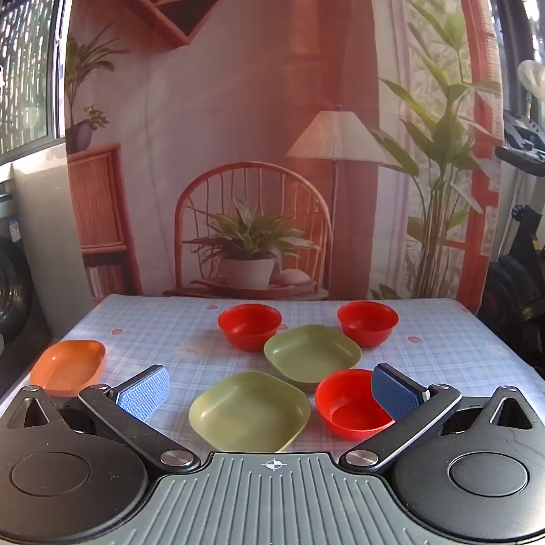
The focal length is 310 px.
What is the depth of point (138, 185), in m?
0.737
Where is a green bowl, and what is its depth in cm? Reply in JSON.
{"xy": [250, 411], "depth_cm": 41.8}
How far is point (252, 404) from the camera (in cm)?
43.1
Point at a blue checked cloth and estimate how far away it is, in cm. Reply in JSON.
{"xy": [439, 341], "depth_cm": 55.9}
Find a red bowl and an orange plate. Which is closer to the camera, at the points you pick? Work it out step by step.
Red bowl: pixel (250, 324), depth ≈ 61.3 cm
Orange plate: pixel (69, 366), depth ≈ 50.0 cm
Depths: 50.0 < 61.3
Closer: orange plate
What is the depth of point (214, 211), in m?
0.764
